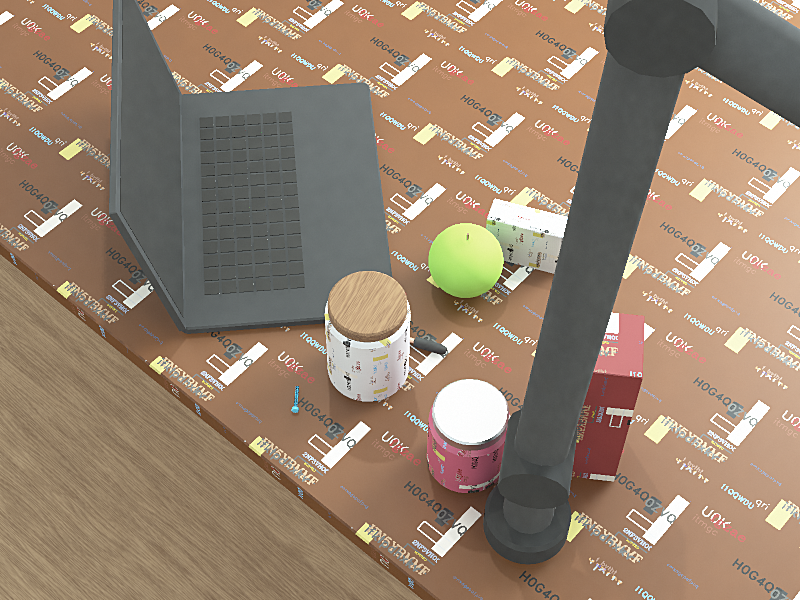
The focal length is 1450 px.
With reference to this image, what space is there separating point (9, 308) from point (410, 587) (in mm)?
1347

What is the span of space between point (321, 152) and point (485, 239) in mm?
262

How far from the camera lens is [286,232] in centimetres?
165.7

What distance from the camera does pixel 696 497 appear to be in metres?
1.482

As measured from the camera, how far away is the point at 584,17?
187.9 centimetres

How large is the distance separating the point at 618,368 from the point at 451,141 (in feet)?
1.681

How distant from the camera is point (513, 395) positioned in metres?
1.549

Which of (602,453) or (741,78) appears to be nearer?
(741,78)

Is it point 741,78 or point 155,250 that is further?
point 155,250

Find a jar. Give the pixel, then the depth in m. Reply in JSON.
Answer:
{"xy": [467, 435], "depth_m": 1.404}

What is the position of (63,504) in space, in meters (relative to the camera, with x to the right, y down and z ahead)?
(-0.544, 0.330, 2.344)

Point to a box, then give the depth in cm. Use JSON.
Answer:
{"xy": [527, 234], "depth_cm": 160.0}

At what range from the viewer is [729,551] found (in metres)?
1.448

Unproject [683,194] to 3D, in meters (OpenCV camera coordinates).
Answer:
(0.334, -0.124, 1.711)

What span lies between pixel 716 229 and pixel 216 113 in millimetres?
612

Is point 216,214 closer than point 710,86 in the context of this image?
Yes

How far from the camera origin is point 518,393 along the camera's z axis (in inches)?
61.06

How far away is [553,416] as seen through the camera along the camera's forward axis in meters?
1.231

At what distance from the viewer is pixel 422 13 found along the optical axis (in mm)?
1880
